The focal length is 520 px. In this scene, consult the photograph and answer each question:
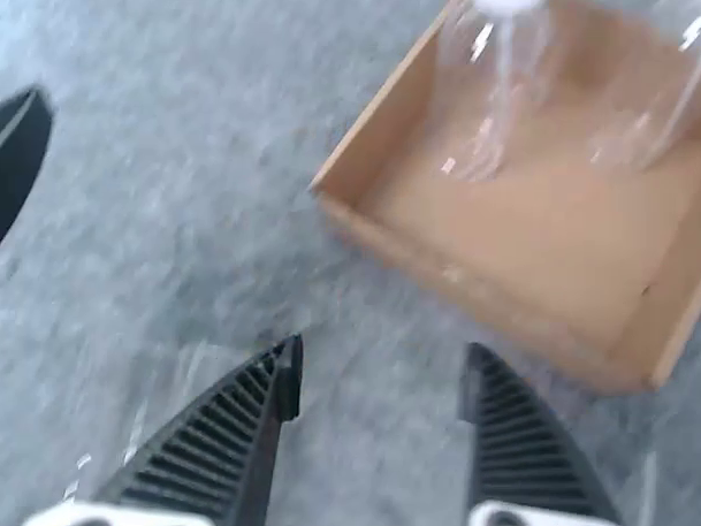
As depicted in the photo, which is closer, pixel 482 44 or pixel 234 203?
pixel 482 44

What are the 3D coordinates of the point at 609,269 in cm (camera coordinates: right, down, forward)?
(13.2, 0.4, 26.4)

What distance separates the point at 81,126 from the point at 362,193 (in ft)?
0.600

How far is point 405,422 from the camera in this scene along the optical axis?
24.2cm

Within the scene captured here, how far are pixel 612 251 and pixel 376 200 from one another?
12.6cm

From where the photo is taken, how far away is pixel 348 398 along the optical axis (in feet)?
0.815

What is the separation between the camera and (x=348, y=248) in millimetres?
279

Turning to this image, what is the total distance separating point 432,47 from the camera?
0.266 meters

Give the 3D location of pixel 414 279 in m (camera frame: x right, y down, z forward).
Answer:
(0.032, 0.008, 0.261)

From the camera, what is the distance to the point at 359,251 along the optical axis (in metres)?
0.278

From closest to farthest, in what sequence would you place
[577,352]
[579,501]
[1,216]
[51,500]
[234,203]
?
[579,501] < [1,216] < [577,352] < [51,500] < [234,203]

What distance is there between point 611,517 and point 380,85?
28.6 centimetres

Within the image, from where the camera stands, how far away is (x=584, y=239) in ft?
0.891

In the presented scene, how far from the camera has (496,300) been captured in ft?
0.681

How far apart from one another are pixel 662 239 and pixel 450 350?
4.95 inches

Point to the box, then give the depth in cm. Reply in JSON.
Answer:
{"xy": [519, 233], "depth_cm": 27.6}

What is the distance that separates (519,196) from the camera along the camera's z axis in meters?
0.284

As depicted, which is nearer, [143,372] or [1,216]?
[1,216]
